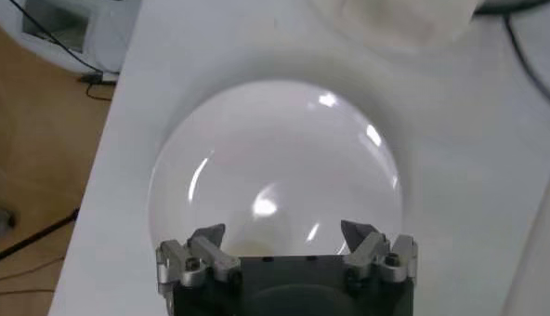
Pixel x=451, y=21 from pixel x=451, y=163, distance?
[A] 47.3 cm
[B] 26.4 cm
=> [B]
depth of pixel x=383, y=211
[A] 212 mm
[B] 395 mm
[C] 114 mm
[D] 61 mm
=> [B]
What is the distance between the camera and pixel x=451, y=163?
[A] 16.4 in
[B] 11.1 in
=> [A]
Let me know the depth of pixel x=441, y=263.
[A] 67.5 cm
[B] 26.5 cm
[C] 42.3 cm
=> [C]
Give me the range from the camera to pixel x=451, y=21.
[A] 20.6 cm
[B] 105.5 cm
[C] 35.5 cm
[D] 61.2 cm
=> [A]
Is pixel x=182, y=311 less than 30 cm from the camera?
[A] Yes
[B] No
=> [A]
